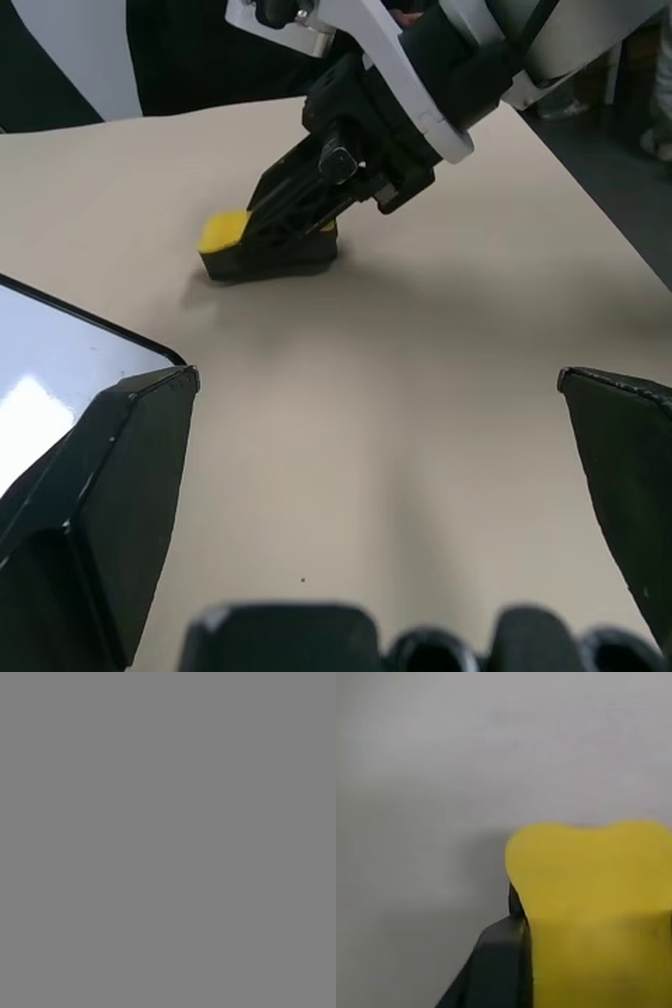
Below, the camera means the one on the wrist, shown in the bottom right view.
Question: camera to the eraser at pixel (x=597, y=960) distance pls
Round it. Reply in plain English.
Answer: The eraser at pixel (x=597, y=960) appears at a camera distance of 9 cm.

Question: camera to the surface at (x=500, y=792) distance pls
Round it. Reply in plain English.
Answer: The surface at (x=500, y=792) appears at a camera distance of 12 cm.

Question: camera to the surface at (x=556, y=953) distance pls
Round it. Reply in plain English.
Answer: The surface at (x=556, y=953) appears at a camera distance of 9 cm.

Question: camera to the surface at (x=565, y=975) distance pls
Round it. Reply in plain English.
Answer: The surface at (x=565, y=975) appears at a camera distance of 9 cm.

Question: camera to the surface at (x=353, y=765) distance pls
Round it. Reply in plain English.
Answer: The surface at (x=353, y=765) appears at a camera distance of 12 cm.

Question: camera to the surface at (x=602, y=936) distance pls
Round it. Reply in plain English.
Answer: The surface at (x=602, y=936) appears at a camera distance of 9 cm.

